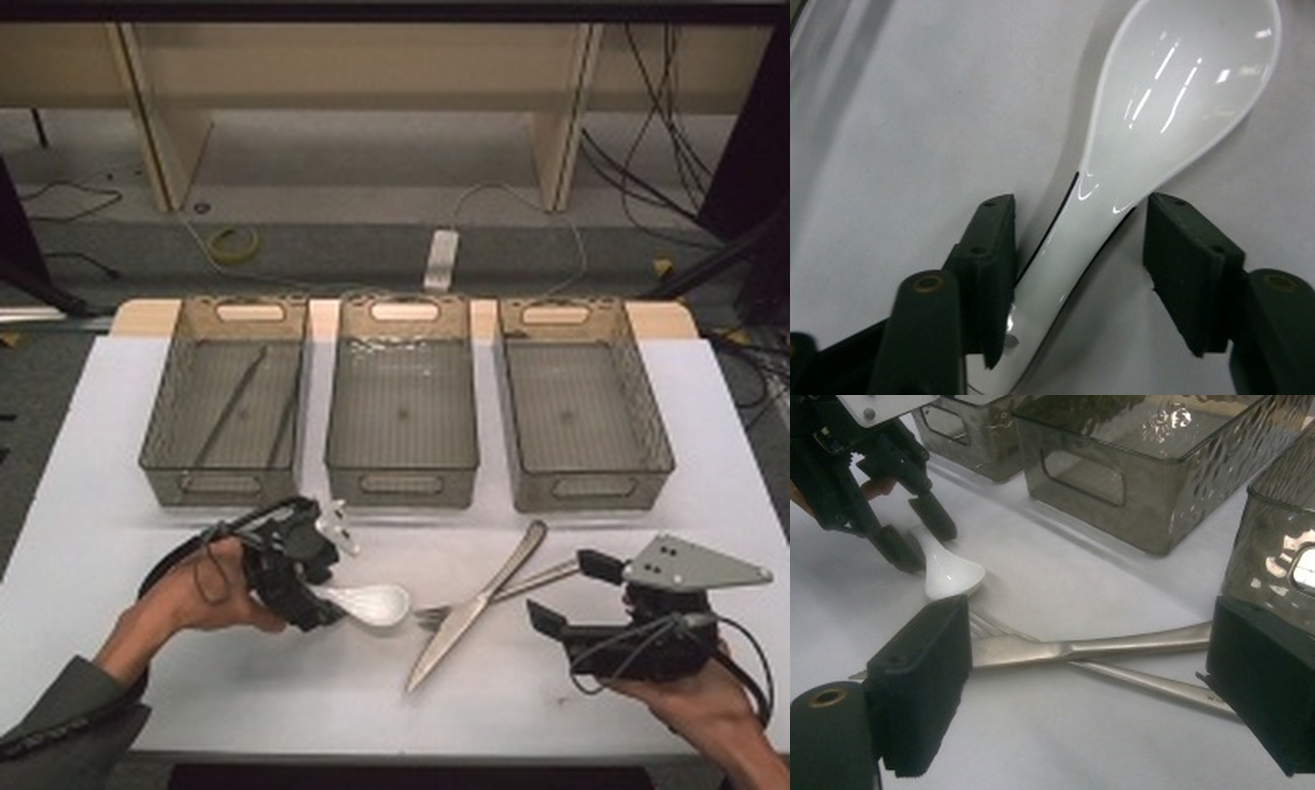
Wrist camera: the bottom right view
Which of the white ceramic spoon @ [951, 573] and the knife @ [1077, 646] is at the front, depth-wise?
the knife

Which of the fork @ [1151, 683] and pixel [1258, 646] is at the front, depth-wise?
pixel [1258, 646]

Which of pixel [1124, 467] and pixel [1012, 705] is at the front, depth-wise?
pixel [1012, 705]

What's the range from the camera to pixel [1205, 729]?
17.5 cm

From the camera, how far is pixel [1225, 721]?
17.7 cm

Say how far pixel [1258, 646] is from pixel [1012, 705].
14.4 cm

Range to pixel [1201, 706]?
18.4 cm

